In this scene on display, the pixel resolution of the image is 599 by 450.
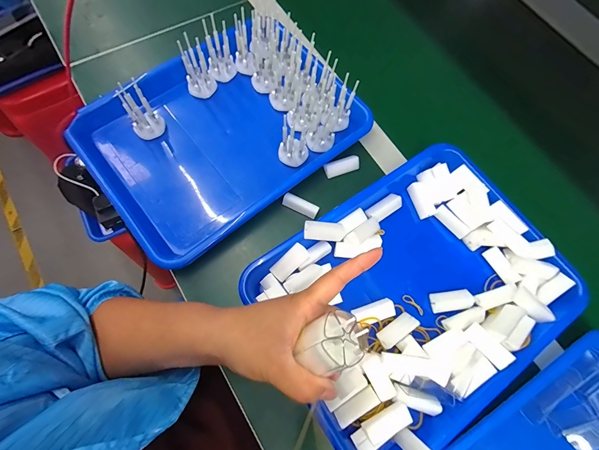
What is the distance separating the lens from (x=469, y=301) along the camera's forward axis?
0.343 m

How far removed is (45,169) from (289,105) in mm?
1180

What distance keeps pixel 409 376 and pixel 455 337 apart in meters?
0.067

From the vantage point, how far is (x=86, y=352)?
262 millimetres

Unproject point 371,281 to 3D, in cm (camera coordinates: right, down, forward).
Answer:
(8.6, 6.8, 35.3)

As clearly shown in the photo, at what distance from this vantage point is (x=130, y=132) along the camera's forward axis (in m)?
0.379

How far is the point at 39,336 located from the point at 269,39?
1.352 ft

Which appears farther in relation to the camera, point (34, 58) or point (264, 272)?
point (34, 58)

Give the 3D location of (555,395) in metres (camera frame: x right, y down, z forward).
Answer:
(0.266, 0.178, 0.311)

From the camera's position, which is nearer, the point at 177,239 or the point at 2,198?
the point at 177,239

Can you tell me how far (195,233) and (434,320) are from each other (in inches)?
11.73

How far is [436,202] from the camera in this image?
376 mm

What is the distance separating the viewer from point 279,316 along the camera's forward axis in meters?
0.223

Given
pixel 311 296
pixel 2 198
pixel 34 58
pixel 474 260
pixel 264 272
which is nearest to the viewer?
pixel 311 296

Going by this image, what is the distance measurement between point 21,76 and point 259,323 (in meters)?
0.837

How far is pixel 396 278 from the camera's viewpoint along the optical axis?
35.6cm

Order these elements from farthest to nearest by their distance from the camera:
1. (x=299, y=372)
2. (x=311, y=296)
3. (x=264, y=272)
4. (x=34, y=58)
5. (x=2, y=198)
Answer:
(x=2, y=198) > (x=34, y=58) > (x=264, y=272) > (x=311, y=296) > (x=299, y=372)

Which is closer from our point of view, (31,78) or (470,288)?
(470,288)

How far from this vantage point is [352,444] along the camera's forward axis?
28.7 cm

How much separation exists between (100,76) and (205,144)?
8.78 inches

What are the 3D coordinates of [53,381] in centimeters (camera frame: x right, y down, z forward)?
(-18.0, 11.4, 20.9)

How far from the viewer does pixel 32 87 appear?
0.666 m

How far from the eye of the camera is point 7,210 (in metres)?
1.000
